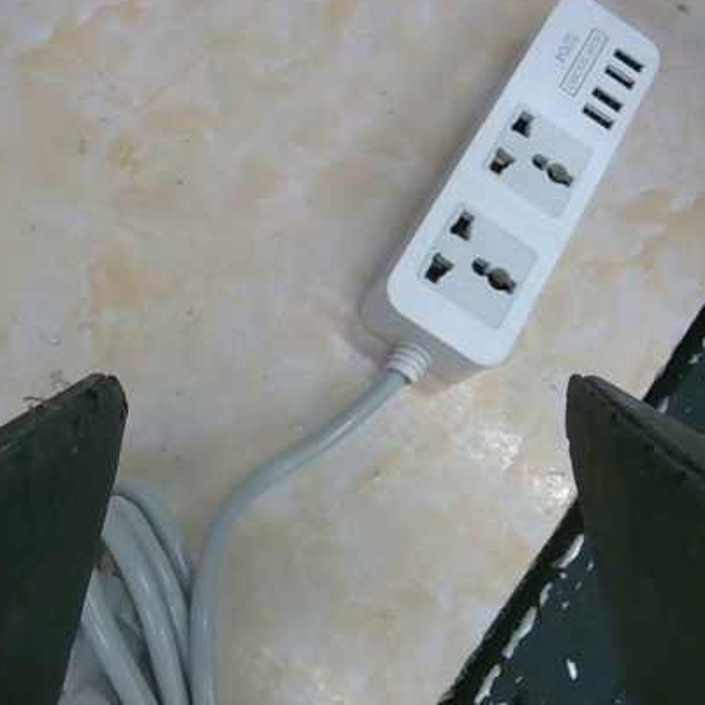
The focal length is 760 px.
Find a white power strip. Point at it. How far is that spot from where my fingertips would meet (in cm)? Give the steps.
Where the fingertips would meet: at (343, 395), depth ≈ 14.9 cm
White power strip: at (457, 289), depth ≈ 25.7 cm
Forward = object depth − fingertip depth = 25.7 − 14.9 = 10.8 cm
Right of the fingertips ≈ 3.9 cm
Down from the fingertips ≈ -2.2 cm
Distance = √(forward² + right² + down²) = √(10.8² + 3.9² + (-2.2)²) = 11.7 cm
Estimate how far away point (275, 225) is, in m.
0.281
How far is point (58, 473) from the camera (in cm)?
11.5
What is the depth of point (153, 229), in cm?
27.1
